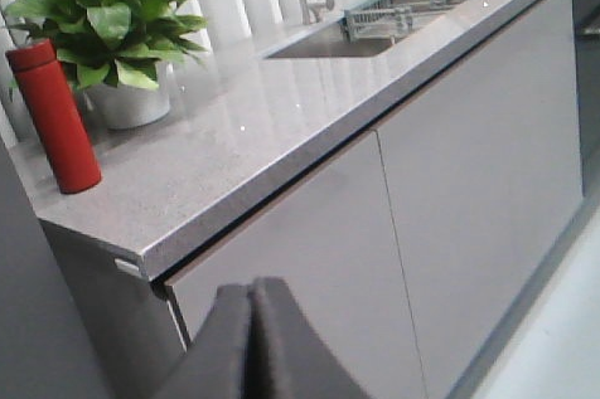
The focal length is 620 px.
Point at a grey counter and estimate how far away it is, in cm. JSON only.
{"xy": [260, 134], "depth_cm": 99.4}
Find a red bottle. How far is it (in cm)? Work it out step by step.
Location: (53, 115)
Opposite edges: (27, 46), (84, 190)
Size in pixels = sqrt((84 - 27)^2 + (190 - 46)^2) = 155 px
True size ≈ 23.0 cm
Depth = focal length * true size / size in pixels = 620 * 23.0 / 155 = 92.0 cm
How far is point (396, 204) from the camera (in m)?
1.134
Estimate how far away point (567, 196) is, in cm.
181.9
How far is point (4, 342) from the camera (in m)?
0.636
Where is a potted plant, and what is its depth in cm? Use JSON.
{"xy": [111, 28], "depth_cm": 100.1}
